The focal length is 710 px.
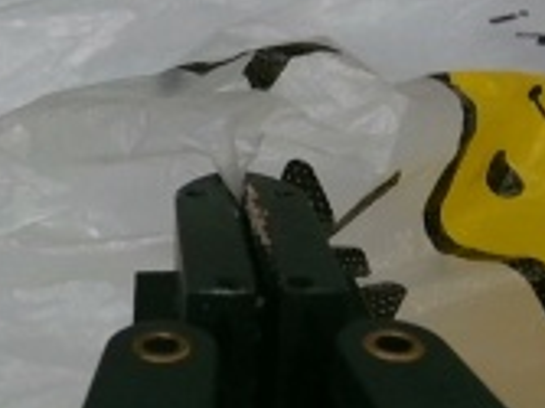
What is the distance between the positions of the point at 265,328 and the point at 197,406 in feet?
0.067

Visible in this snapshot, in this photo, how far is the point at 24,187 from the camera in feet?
0.645

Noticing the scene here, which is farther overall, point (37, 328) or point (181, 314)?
point (37, 328)

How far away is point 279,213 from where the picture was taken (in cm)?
9.6

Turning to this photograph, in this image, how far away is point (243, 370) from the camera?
0.258ft

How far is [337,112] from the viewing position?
0.193 meters

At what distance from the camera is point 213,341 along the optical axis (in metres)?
0.072

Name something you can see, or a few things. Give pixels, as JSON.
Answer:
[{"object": "clear plastic bag", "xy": [17, 187]}]

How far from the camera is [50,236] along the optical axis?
0.191m

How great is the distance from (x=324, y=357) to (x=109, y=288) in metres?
0.119

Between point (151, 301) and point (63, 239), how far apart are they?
0.111m

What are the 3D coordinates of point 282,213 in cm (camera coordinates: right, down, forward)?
(0.1, 0.1, 9.6)

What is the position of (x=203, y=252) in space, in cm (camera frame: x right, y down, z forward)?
(-0.9, 0.6, 8.8)

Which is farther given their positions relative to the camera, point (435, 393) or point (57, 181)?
point (57, 181)

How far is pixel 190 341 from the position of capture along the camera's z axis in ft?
0.235

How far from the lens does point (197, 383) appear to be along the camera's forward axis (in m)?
0.065
